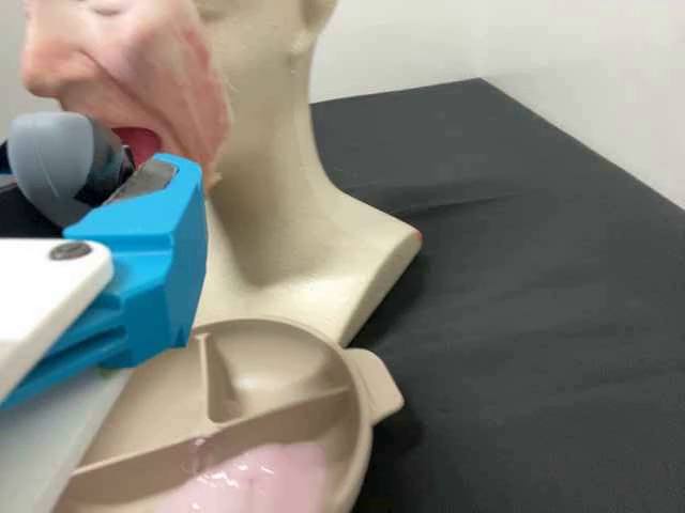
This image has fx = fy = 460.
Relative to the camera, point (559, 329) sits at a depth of 33.6 cm.
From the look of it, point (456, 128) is 69.2 cm from the camera.
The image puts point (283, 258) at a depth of 34.1 cm.
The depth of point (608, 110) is 53.7 cm.
